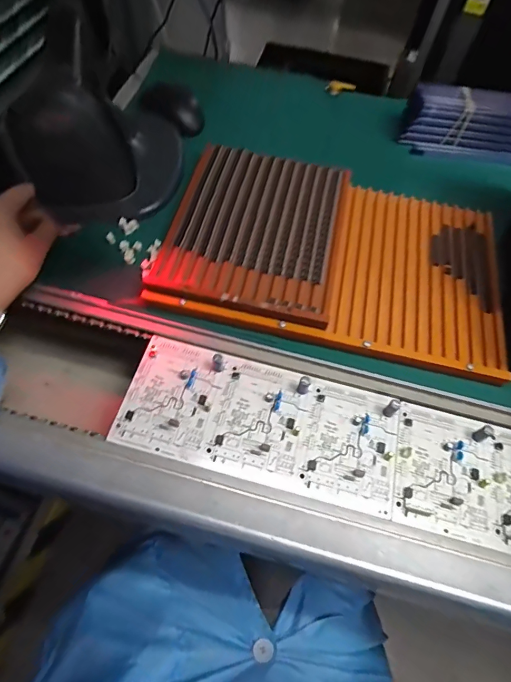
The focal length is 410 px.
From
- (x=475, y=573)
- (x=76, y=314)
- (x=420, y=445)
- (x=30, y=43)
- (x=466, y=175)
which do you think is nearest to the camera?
(x=475, y=573)

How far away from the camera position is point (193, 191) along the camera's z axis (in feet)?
1.576

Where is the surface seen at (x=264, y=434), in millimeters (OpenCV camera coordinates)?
(8, 85, 376)

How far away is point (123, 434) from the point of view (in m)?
0.366

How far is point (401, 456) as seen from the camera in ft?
1.224

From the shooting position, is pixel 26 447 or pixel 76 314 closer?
pixel 26 447

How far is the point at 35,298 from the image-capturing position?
0.417m

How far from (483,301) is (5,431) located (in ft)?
1.582

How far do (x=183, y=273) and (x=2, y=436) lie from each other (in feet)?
0.708

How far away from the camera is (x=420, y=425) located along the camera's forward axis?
39.1 cm

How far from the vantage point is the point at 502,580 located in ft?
1.054

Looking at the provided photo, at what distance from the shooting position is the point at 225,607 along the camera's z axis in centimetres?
42.8

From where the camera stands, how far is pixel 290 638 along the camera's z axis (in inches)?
15.97

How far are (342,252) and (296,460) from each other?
0.757ft

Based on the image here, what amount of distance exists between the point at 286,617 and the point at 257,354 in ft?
0.897

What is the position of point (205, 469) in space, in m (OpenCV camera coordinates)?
(-0.044, 0.111, 0.357)

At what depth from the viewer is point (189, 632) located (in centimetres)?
40.7

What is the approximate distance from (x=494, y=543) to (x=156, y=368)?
33.3 cm

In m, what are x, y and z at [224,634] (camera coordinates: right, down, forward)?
(-0.031, 0.293, 0.411)

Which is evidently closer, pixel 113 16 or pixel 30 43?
pixel 113 16

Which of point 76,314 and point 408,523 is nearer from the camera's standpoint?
point 408,523

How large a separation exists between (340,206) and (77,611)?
537 millimetres

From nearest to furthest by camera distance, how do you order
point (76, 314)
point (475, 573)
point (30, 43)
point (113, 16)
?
point (475, 573) < point (76, 314) < point (113, 16) < point (30, 43)
